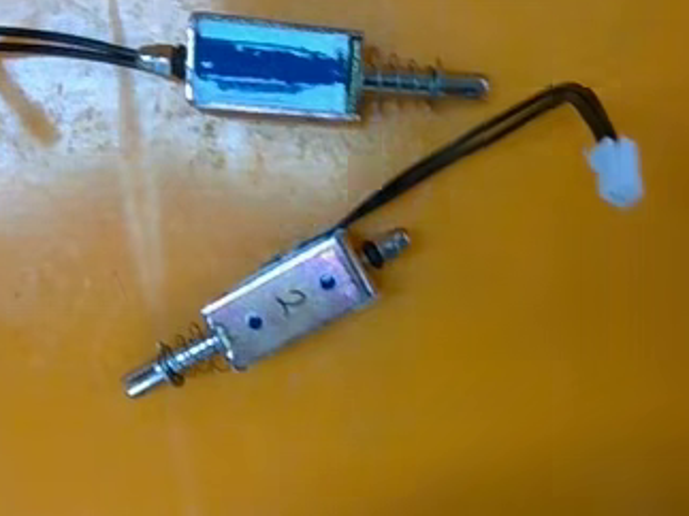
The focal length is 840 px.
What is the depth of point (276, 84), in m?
0.15
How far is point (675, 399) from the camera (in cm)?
17.3
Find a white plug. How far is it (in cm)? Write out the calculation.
Pixel: (617, 169)
Edge pixels: (611, 140), (620, 208)
Apparent size = √((620 − 611)² + (208 − 140)²) = 69 px
True size ≈ 1.3 cm
Distance = focal length × true size / apparent size = 840 × 1.3 / 69 = 15.8 cm
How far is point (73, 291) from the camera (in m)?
0.17
